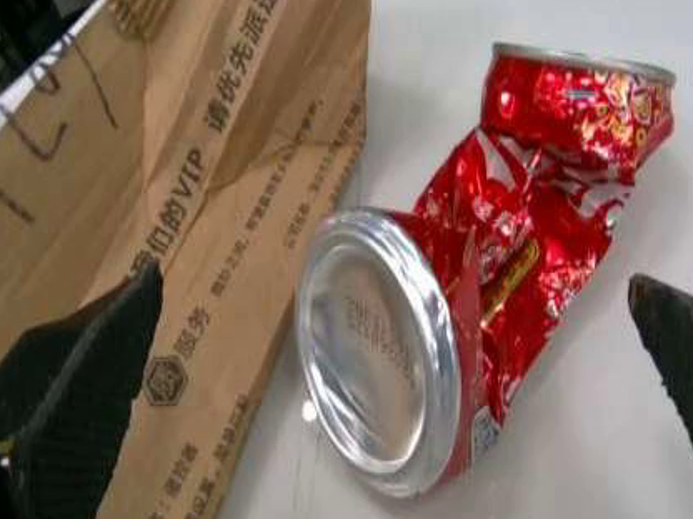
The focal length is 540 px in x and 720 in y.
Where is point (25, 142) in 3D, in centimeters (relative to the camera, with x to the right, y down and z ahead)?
(-10.1, -2.8, 16.7)

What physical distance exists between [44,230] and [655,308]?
169 millimetres

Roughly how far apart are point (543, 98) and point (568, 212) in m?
0.026

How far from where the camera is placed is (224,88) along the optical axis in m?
0.194

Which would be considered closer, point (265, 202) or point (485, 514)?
point (485, 514)

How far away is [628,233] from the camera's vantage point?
6.74 inches

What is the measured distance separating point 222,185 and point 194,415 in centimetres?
7.0

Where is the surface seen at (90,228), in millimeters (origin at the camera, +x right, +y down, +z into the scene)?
(-86, -8, 179)

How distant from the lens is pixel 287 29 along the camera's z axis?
7.58 inches

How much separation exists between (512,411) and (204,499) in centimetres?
8.8

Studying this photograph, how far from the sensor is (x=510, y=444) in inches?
5.75

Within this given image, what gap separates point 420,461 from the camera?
12.4 centimetres

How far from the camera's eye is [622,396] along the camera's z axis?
0.475ft

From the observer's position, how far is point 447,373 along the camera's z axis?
118 millimetres

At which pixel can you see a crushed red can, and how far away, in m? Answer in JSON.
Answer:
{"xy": [492, 257], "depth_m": 0.156}

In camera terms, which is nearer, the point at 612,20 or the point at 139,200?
the point at 139,200

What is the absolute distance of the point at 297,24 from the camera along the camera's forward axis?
19.3cm

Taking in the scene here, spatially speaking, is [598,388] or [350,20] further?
[350,20]
